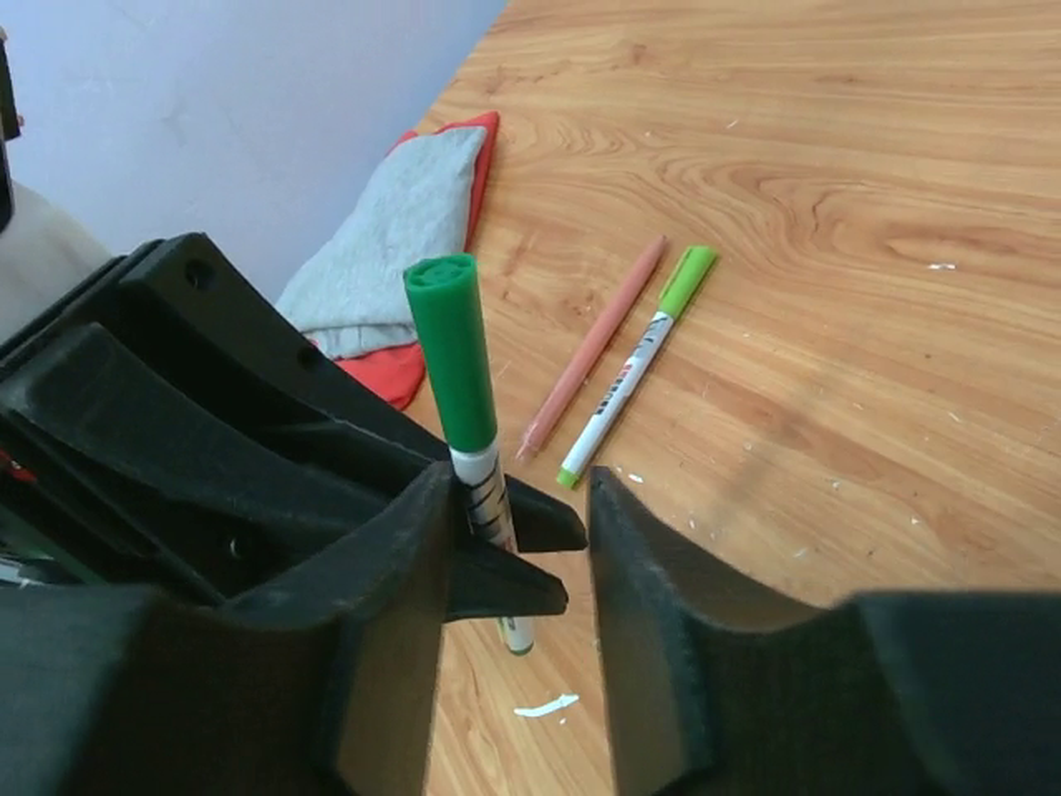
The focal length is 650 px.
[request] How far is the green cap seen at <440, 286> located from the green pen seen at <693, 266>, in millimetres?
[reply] 252
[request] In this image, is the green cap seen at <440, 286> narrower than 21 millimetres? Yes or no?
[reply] Yes.
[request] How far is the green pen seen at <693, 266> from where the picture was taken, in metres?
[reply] 0.326
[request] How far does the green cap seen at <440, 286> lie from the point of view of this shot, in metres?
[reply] 0.099
